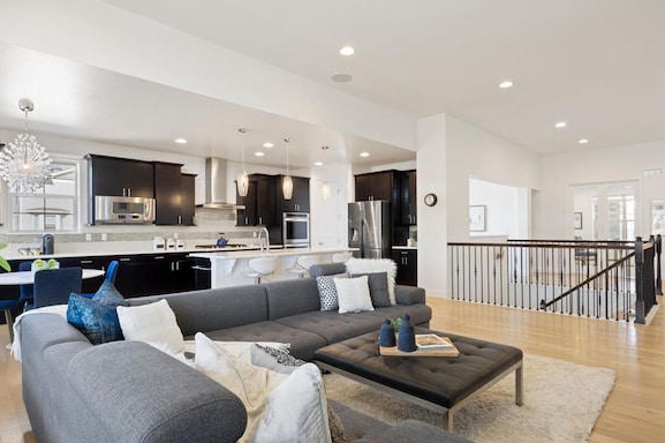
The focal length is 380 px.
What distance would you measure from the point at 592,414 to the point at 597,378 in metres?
0.65

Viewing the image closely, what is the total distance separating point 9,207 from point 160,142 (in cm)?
226

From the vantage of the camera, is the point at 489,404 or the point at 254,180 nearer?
the point at 489,404

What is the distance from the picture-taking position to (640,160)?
8415 millimetres

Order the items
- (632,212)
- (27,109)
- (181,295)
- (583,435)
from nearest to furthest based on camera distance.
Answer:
1. (583,435)
2. (181,295)
3. (27,109)
4. (632,212)

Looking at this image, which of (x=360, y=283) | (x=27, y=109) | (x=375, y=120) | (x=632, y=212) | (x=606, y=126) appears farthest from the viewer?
(x=632, y=212)

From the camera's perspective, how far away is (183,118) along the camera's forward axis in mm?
4822

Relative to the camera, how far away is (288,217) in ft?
28.3

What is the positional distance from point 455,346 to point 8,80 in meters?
4.61

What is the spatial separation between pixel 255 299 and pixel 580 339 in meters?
3.31

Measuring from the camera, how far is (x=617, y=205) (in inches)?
346

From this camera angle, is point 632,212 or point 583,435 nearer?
point 583,435

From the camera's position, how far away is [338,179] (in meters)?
8.69

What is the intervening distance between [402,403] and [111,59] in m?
3.68

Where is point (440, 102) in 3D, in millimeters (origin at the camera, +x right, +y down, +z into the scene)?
(1642, -1802, 5797)

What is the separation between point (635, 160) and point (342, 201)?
6.58m

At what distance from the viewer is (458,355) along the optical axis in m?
2.37

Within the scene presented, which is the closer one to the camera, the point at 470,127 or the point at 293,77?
the point at 293,77

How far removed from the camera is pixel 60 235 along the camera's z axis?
5920 mm

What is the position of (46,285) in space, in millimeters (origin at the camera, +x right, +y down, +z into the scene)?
(-2644, 594, 3536)

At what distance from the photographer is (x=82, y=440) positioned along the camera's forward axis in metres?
1.17

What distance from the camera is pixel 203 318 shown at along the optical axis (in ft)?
9.66

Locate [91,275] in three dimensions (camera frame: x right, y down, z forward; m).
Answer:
(-2.64, 0.59, 4.18)
